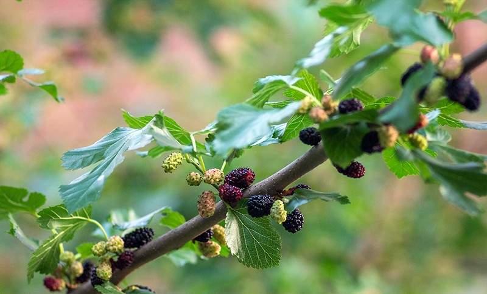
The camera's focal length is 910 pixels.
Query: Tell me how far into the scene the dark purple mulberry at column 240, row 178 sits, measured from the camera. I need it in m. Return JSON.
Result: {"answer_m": 0.580}
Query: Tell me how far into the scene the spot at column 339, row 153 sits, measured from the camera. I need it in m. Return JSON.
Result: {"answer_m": 0.503}
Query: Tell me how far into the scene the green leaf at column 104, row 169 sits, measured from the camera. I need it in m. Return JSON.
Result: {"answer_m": 0.552}
